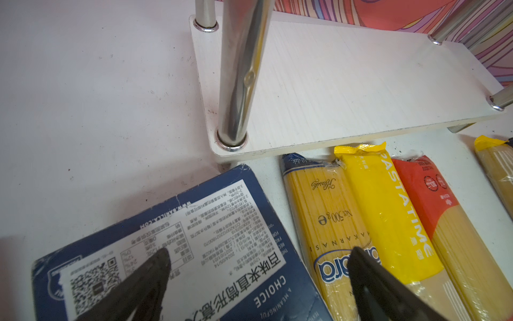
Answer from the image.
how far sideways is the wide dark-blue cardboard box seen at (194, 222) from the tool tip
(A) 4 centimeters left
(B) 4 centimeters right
(A)
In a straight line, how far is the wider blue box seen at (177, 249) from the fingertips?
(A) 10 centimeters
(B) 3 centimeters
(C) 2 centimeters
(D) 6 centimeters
(D)
